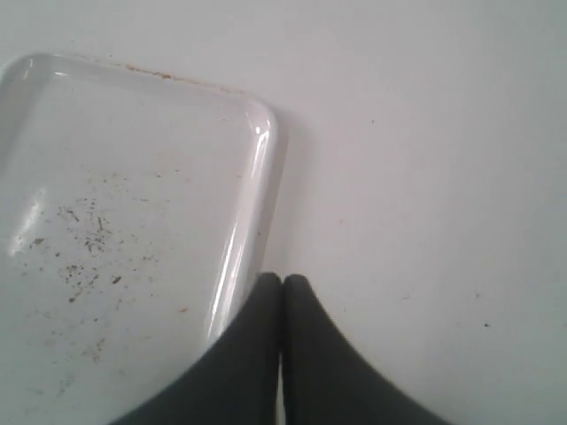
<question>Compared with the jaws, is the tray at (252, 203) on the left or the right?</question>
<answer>Left</answer>
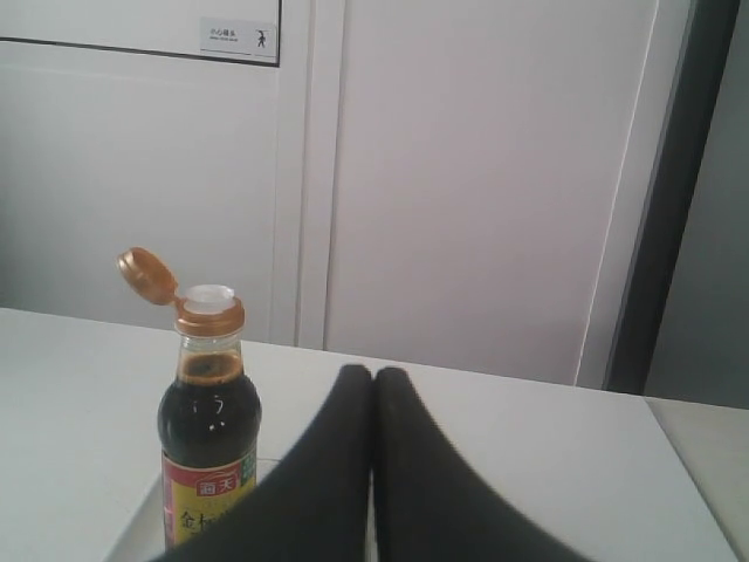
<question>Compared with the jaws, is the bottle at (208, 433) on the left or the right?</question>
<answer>Left</answer>
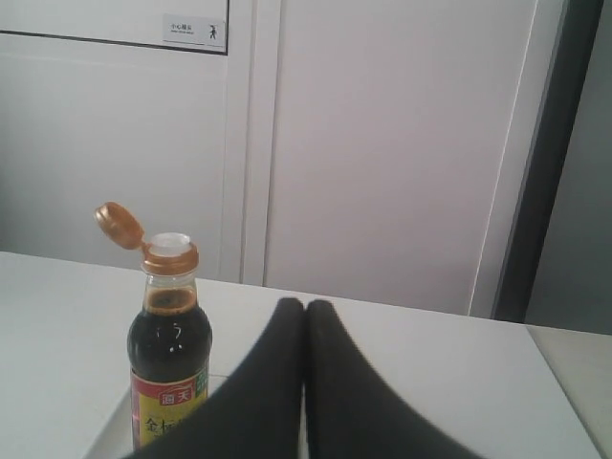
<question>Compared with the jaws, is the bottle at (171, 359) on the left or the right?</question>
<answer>Left</answer>
